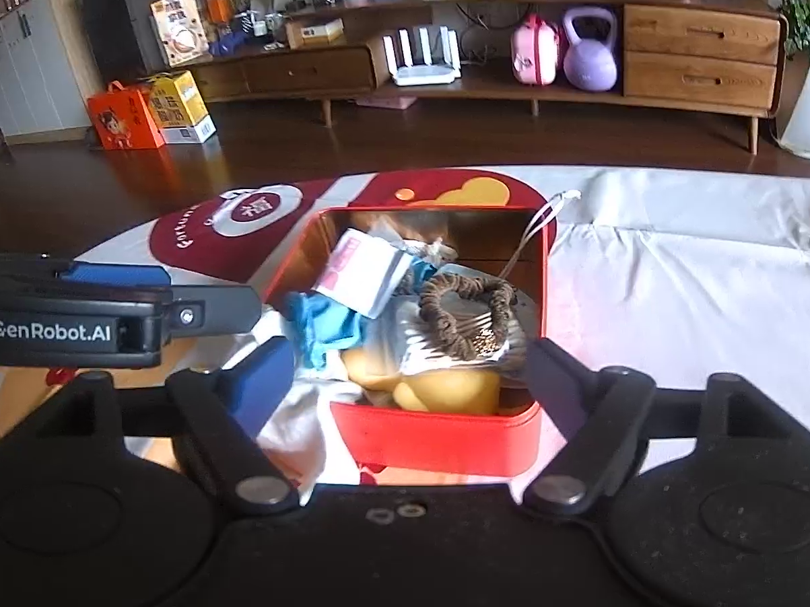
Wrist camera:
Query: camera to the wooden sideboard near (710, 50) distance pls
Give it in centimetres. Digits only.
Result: 119.9
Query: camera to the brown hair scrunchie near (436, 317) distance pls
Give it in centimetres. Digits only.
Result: 26.9
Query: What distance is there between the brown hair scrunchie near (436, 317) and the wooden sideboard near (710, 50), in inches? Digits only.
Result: 54.2
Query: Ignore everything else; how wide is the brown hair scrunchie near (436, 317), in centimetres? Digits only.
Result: 4.9
